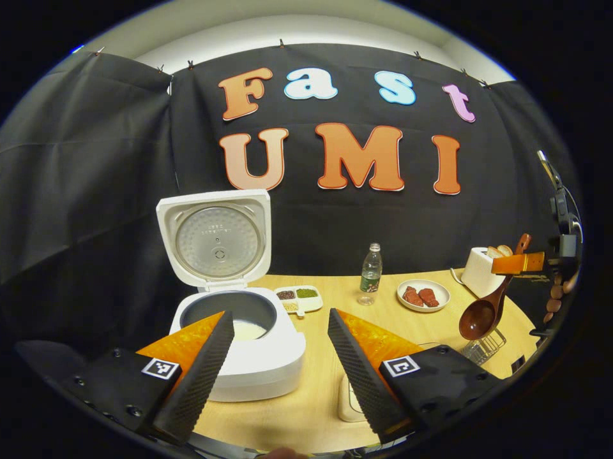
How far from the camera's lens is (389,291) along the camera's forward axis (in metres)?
0.686

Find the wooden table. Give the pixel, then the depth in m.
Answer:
(431, 325), 0.444 m

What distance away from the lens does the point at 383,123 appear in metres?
0.698

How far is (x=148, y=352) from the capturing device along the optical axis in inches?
2.42

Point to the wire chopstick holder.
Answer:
(483, 347)

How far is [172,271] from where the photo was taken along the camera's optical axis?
2.733 ft

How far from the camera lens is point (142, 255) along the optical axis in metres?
0.647

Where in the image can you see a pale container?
(347, 398)

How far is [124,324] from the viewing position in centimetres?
48.0

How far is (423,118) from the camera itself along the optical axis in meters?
0.647

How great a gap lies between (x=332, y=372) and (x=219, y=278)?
1.221 feet

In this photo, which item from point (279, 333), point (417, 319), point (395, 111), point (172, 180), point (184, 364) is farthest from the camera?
point (172, 180)

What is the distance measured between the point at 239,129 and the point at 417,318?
3.516ft

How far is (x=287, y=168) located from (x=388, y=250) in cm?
58.3

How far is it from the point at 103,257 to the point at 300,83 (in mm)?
1151

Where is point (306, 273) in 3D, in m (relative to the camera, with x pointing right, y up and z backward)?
(0.002, -0.229, -0.922)

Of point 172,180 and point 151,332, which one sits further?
point 172,180

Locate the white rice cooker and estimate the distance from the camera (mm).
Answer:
[251, 363], 216 mm

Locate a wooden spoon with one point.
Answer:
[483, 313]

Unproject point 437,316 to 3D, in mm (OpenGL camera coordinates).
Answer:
(423, -301, -488)

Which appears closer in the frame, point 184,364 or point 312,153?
point 184,364

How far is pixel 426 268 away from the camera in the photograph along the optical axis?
0.829 m

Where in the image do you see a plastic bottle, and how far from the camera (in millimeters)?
[371, 274], 581 millimeters
